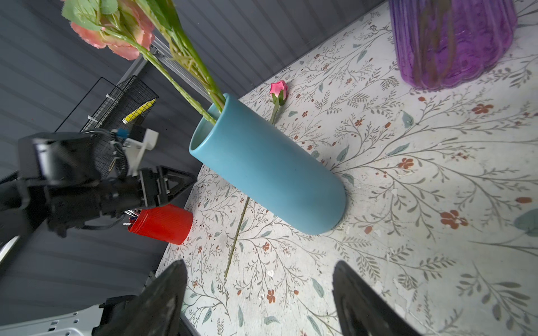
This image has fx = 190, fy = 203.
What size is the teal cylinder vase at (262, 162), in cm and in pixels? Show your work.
Actual span ≈ 21.8 cm
Edge pixels: (202, 118), (340, 219)
Apparent span = sqrt((340 - 202)^2 + (219 - 118)^2) = 171 px
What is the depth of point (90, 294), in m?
0.580
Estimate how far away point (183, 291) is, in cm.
9.3
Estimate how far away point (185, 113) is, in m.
0.837
